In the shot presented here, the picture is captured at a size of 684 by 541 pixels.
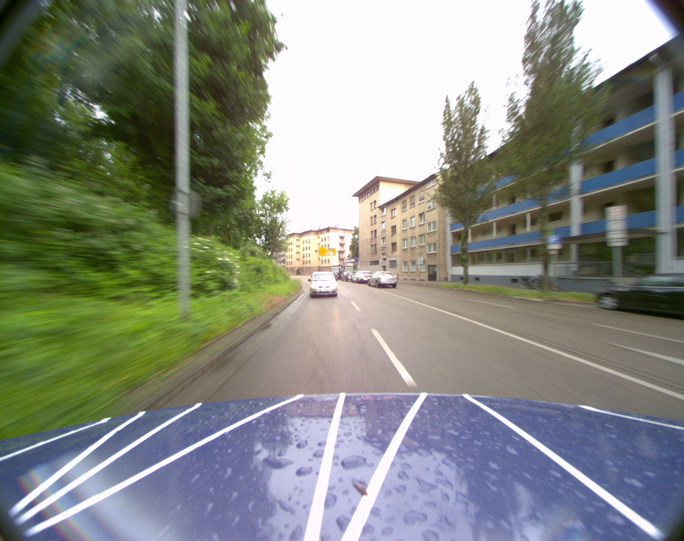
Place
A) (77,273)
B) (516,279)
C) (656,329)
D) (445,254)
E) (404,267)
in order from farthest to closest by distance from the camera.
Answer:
(404,267)
(445,254)
(516,279)
(656,329)
(77,273)

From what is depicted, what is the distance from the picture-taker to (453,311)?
372 inches

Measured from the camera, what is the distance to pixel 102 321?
4200mm

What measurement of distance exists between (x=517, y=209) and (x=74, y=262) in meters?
25.6

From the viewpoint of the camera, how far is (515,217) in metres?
20.5

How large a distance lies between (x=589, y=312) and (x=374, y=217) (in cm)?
3917

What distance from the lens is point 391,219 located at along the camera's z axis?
40.3m

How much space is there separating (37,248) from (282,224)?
3678 cm

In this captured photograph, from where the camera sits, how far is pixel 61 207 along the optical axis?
5647mm

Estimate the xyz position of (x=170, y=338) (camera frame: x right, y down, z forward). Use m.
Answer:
(-2.99, 1.13, 4.16)

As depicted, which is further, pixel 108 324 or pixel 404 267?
pixel 404 267

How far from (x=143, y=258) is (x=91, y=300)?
5.87 ft

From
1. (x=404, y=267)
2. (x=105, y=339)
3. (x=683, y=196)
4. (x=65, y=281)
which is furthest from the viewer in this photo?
(x=404, y=267)

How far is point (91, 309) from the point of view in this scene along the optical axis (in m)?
4.70

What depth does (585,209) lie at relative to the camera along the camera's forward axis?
16253mm

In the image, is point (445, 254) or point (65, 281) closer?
point (65, 281)

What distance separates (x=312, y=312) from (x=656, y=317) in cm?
1235

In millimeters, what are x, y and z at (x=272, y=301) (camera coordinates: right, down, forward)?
(-3137, 1260, 10600)

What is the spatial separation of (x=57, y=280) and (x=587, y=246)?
82.0 feet

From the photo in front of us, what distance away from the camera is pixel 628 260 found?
12819 mm

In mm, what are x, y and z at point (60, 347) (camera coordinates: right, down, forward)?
(-3734, 975, 3165)

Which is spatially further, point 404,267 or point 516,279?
point 404,267

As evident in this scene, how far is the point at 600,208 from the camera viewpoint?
50.5 ft
